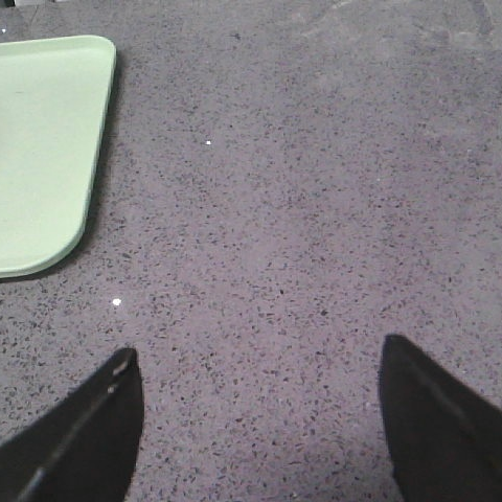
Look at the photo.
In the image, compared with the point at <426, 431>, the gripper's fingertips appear higher.
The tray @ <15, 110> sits 386 mm from the gripper's fingertips.
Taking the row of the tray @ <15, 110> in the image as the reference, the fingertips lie below it.
